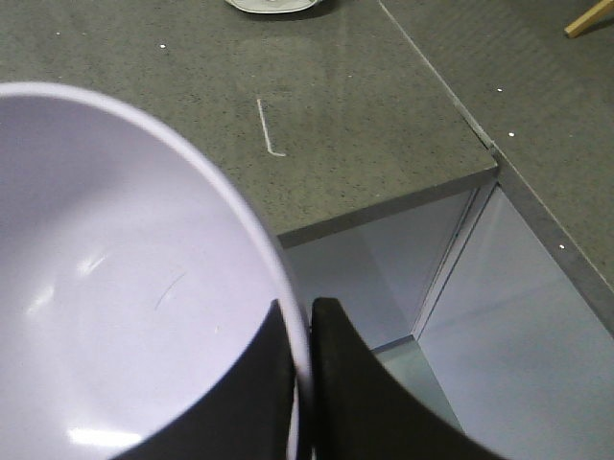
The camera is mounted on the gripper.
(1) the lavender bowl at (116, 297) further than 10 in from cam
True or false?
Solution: False.
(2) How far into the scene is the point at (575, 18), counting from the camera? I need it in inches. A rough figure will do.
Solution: Approx. 28 in.
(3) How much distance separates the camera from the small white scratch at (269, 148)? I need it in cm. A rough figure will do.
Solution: Approx. 60 cm.
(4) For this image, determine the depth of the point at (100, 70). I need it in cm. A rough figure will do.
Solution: Approx. 69 cm.
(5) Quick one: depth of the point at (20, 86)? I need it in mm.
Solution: Approx. 117 mm.
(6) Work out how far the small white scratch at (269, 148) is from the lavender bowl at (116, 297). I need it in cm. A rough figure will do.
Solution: Approx. 45 cm.
